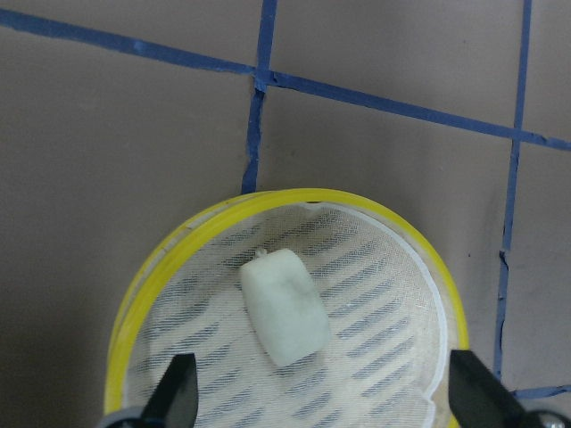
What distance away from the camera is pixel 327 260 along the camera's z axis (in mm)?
277

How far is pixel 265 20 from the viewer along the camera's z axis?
283 mm

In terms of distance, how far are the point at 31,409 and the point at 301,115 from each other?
0.816 ft

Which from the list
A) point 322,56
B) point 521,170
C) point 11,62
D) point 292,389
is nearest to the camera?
point 11,62

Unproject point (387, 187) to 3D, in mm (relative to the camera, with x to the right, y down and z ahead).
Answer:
(78, -22, 323)

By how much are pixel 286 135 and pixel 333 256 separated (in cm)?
9.0

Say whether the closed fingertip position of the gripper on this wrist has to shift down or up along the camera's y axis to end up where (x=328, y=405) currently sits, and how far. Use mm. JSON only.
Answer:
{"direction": "down", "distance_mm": 71}

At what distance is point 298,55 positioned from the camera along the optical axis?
0.293 metres

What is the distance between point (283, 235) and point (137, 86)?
129mm

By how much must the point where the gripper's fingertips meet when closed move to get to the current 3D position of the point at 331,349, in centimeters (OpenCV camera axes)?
(1.7, 3.4, 12.1)

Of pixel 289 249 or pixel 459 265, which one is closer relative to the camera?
pixel 289 249

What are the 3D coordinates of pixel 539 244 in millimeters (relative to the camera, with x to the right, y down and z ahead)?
(236, 27, 387)

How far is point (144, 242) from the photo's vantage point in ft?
0.846

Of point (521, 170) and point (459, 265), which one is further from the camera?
point (521, 170)

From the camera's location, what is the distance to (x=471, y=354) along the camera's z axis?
14.1 centimetres

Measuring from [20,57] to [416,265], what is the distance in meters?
0.271

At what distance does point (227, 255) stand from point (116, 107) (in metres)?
0.112

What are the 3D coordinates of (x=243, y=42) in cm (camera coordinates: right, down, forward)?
(-3.0, -11.6, 27.8)

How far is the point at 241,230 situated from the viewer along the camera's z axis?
0.251m

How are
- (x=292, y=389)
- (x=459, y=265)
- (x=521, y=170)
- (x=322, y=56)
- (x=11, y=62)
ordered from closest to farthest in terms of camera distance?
1. (x=11, y=62)
2. (x=292, y=389)
3. (x=322, y=56)
4. (x=459, y=265)
5. (x=521, y=170)

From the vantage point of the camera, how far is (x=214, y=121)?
0.272 m

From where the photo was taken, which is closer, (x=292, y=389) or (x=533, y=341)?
(x=292, y=389)

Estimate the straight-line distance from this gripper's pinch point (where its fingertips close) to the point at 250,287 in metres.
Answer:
0.098

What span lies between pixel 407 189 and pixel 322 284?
112mm

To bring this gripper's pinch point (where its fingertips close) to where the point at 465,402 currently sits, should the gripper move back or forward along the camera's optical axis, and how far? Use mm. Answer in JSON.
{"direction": "back", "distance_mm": 27}

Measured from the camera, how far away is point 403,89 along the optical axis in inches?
12.87

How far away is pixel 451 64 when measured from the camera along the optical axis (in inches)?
13.56
